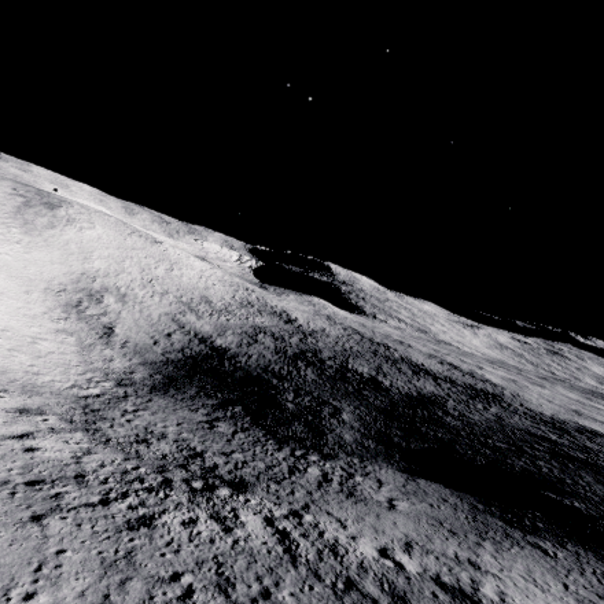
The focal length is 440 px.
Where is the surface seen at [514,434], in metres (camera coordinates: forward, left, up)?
(48.99, -24.75, -15.47)

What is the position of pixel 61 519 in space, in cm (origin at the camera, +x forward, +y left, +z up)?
(1496, 764, -701)

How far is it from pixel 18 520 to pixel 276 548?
841 cm

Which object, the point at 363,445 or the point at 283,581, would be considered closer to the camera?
the point at 283,581

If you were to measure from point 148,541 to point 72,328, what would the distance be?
48.7 metres

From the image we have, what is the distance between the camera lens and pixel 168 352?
200 ft

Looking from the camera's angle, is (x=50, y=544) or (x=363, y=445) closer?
(x=50, y=544)

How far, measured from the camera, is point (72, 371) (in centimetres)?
4500

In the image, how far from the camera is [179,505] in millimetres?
19117

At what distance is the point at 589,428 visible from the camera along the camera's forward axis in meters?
61.8

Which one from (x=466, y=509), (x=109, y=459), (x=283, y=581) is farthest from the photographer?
(x=466, y=509)

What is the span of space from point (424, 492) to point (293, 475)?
30.9 feet

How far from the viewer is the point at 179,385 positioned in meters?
50.3

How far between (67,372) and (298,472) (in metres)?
26.7

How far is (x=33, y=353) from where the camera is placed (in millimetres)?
44412

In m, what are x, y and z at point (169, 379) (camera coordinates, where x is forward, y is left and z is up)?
(52.22, 14.92, -8.99)

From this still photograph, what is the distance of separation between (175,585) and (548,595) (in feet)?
48.0

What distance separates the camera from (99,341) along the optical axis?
57308 mm

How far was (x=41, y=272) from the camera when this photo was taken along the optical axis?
2601 inches

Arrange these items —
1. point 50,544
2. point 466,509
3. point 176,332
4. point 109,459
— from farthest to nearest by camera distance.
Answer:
point 176,332
point 466,509
point 109,459
point 50,544

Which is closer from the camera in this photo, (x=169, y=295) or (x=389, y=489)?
(x=389, y=489)

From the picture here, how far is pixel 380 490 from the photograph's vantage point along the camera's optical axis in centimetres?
2868

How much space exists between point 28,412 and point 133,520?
53.6 ft
